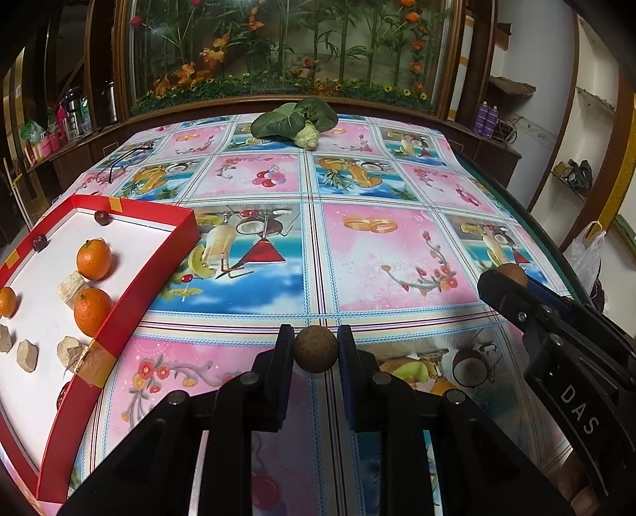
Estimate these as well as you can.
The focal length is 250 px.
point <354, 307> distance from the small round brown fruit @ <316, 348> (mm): 63
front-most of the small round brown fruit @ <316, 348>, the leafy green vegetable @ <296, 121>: small round brown fruit
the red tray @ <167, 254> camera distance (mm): 152
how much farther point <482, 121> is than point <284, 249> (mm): 757
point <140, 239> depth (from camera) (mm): 184
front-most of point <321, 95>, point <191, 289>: point <191, 289>
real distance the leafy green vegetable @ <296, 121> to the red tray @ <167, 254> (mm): 291
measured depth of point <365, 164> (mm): 333
